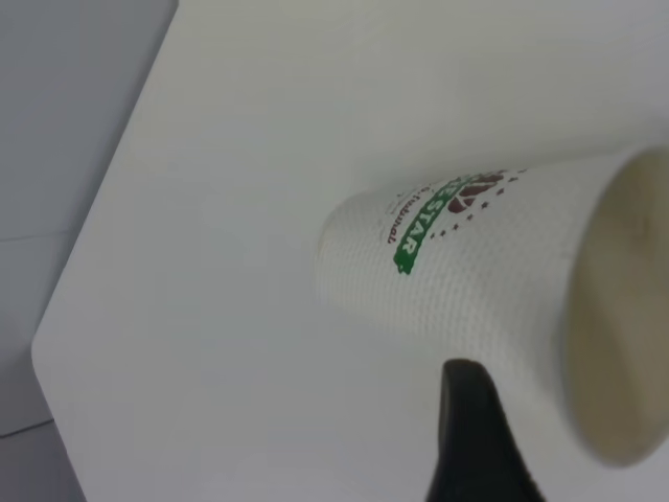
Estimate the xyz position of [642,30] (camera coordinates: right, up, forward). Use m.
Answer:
(0.102, 0.077, 0.219)

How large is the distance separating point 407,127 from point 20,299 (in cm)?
43.8

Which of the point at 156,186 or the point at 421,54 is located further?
the point at 156,186

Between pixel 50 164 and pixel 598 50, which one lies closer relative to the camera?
pixel 598 50

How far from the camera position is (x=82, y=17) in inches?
14.00

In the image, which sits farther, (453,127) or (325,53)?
(325,53)

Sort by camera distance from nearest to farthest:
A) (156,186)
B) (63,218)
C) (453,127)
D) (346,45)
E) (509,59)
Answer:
1. (509,59)
2. (453,127)
3. (346,45)
4. (156,186)
5. (63,218)

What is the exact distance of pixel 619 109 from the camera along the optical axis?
9.07 inches

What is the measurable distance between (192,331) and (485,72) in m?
0.275

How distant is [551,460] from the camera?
27.1 cm

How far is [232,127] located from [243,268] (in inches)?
3.35

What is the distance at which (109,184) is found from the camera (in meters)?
0.491

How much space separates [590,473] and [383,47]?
20.4 centimetres

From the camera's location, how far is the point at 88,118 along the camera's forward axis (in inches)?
17.13

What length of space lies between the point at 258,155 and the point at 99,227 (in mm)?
210

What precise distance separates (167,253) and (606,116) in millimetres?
311

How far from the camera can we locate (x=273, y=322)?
0.383 meters

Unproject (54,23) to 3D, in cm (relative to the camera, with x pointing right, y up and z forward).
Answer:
(-15.4, 12.7, 34.8)

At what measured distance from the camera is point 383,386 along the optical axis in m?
0.331

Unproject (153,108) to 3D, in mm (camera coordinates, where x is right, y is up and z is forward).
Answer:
(-127, 101, 434)

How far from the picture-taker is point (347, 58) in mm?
311

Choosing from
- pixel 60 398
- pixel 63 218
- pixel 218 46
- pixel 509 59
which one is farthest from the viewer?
pixel 60 398

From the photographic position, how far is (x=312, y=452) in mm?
378
